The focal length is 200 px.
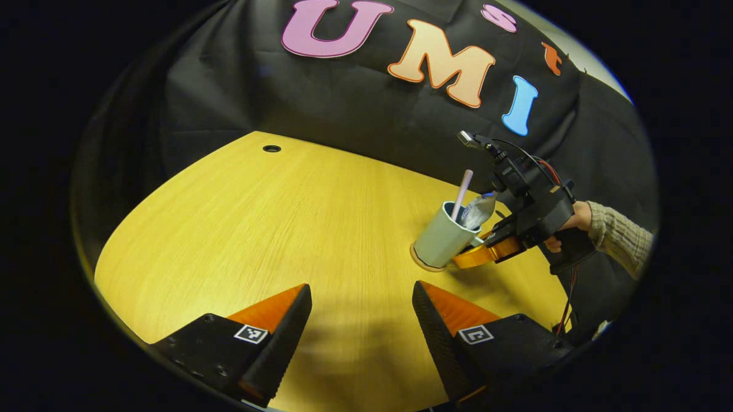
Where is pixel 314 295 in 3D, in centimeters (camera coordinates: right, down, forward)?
(-6.8, 13.2, 22.8)

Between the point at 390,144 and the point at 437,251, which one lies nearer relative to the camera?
the point at 437,251

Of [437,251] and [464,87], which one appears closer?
[437,251]

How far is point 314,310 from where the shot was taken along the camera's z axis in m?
0.209

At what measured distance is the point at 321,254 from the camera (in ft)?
0.951

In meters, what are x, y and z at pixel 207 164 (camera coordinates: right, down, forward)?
(-0.397, -0.119, 0.364)

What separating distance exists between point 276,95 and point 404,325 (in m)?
0.725

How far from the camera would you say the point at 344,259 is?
296 millimetres

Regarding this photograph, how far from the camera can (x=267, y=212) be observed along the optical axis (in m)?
0.320

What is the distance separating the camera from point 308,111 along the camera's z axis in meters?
0.540

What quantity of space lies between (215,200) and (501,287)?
632 mm

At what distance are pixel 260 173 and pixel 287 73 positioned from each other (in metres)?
0.375

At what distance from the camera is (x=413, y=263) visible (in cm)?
33.6

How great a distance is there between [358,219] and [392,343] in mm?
264

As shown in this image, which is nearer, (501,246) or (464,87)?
(501,246)

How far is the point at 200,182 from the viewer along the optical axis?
310 mm

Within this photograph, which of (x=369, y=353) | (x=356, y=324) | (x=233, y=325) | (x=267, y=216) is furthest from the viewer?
(x=267, y=216)

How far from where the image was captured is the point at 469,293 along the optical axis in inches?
11.95

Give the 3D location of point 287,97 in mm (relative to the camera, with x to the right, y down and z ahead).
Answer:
(-245, -388, 497)

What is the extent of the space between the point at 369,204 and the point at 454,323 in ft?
1.243

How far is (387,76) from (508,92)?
1.565 feet

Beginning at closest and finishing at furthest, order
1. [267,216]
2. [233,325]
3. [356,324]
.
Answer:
1. [233,325]
2. [356,324]
3. [267,216]

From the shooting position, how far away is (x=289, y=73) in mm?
443
